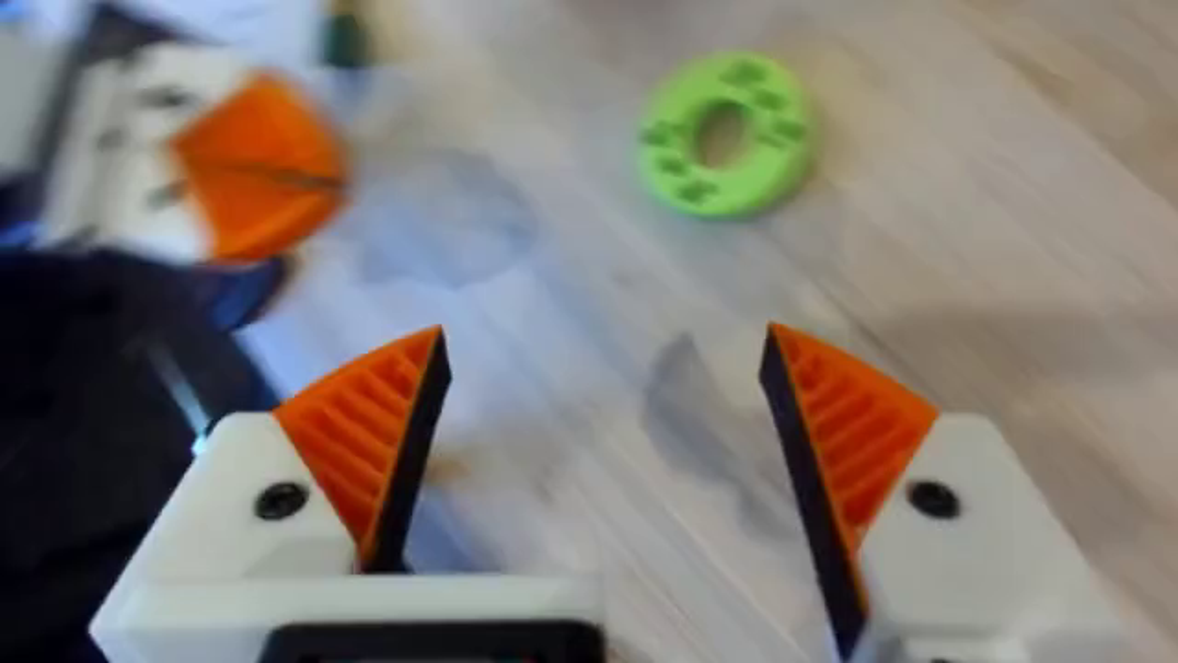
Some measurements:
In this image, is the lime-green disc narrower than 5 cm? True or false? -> False.
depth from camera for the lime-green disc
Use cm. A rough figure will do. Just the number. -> 35
